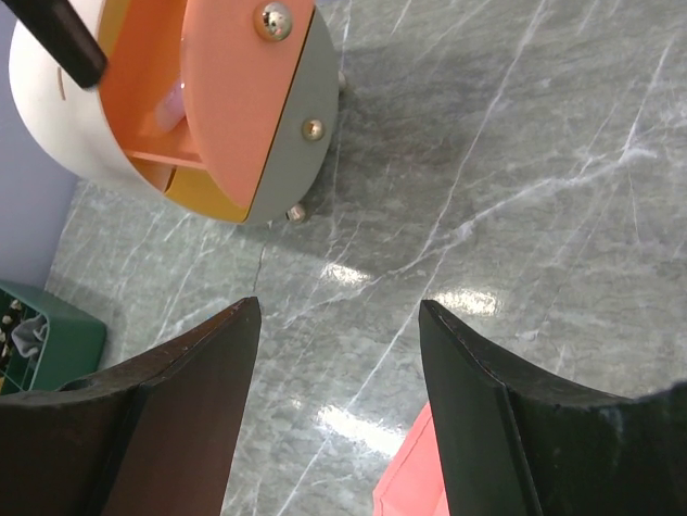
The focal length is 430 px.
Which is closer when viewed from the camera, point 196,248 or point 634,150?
point 634,150

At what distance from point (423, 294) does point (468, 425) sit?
304mm

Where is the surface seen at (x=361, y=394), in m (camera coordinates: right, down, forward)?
(0.017, 0.127, 0.397)

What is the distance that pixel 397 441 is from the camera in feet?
1.212

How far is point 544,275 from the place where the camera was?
335 mm

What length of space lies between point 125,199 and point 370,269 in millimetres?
474

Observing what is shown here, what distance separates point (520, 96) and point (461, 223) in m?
0.125

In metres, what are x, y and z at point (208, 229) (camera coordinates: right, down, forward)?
(-0.176, -0.037, 0.561)

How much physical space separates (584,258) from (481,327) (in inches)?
3.78

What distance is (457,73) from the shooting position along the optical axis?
0.413m

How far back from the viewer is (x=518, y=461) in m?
0.060

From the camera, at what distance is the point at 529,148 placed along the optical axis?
0.362 m

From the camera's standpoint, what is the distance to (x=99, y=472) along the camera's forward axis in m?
0.062

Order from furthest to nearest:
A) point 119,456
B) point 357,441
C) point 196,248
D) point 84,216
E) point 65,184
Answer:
point 65,184 → point 84,216 → point 196,248 → point 357,441 → point 119,456

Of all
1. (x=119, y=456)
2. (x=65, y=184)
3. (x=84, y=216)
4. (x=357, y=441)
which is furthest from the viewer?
(x=65, y=184)

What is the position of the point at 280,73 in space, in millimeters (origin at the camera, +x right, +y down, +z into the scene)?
(-41, -121, 278)

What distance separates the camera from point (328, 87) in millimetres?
433

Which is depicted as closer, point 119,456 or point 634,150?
point 119,456

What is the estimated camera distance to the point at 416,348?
1.242ft

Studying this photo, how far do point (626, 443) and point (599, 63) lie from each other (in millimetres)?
398

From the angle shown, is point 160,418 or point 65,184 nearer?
point 160,418

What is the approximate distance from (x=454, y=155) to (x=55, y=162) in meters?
0.761

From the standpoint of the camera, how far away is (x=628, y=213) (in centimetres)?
31.2
